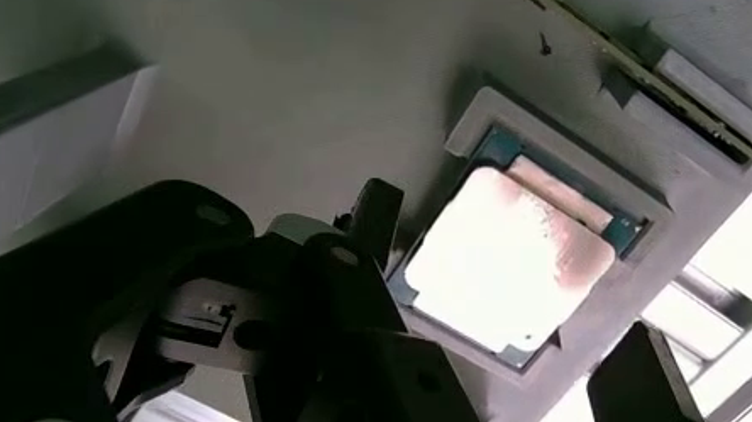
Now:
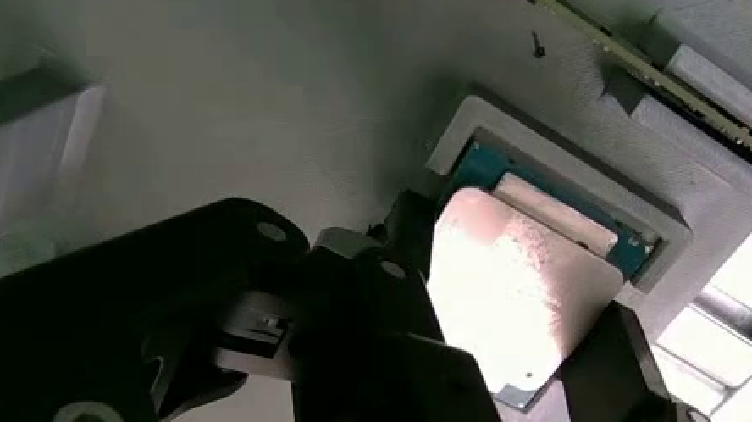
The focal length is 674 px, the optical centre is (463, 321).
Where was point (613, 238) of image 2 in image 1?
[608, 217]
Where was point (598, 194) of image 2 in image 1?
[594, 178]
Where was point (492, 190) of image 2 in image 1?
[505, 170]
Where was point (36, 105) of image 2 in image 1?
[103, 82]
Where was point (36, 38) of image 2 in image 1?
[100, 22]
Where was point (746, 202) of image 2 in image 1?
[722, 189]
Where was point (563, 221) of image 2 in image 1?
[565, 200]
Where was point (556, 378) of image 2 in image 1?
[551, 343]
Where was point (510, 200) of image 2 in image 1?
[521, 180]
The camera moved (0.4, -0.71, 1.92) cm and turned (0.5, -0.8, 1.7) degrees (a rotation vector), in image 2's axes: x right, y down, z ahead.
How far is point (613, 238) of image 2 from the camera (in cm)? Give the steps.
In image 1: (608, 217)
Lens distortion: small
Without the rotation = (608, 217) rotated by (-0.5, 0.8, -1.7) degrees = (615, 218)
Parallax in y = 218 − 238 = -20 px
Pixels from centre = 218 − 321 = -103 px
Depth = (focal length × move down − pixels from centre × move ahead) ÷ parallax = (674 × (-0.71) − (-103) × 1.92) ÷ (-20) = (-478.54 − (-197.76)) ÷ (-20) = -280.78 ÷ (-20) = 14.0 cm
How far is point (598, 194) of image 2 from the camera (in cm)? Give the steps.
In image 1: (594, 178)
Lens distortion: small
Without the rotation = (594, 178) rotated by (-0.5, 0.8, -1.7) degrees = (599, 180)
Parallax in y = 180 − 194 = -14 px
Pixels from centre = 180 − 321 = -141 px
Depth = (focal length × move down − pixels from centre × move ahead) ÷ parallax = (674 × (-0.71) − (-141) × 1.92) ÷ (-14) = (-478.54 − (-270.72)) ÷ (-14) = -207.82 ÷ (-14) = 14.8 cm
